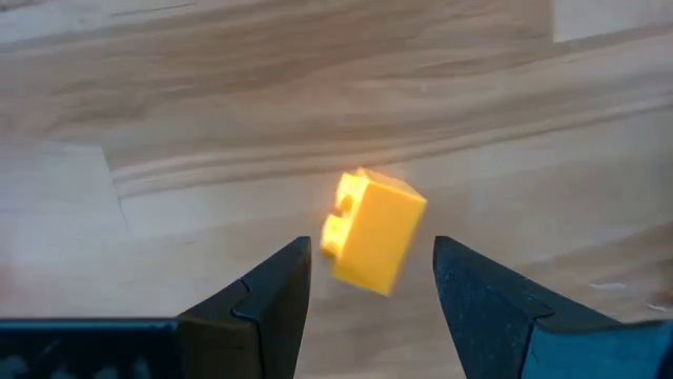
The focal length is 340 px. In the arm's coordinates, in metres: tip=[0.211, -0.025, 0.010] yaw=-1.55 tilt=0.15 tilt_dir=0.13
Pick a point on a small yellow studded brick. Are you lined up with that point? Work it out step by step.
Small yellow studded brick: at (375, 242)
Going straight down, the gripper lands at: (376, 248)
Error right in the picture ≈ -0.001 m
Error up in the picture ≈ 0.005 m
Picture right, in the arm's axes = (cos(yaw), sin(yaw)) = (cos(-1.55), sin(-1.55)) = (0.021, -1.000)
Picture up, in the arm's axes = (-sin(yaw), cos(yaw)) = (1.000, 0.021)
Move = error right × picture right + error up × picture up = -0.001 × (0.021, -1.000) + 0.005 × (1.000, 0.021) = (0.005, 0.001) m
Target = tip + move = (0.211, -0.025) + (0.005, 0.001) = (0.216, -0.024) m
Length of the move = √(0.005² + 0.001²) = 0.005 m
Lined up (within 0.02 m)? 0.005 < 0.02, so yes
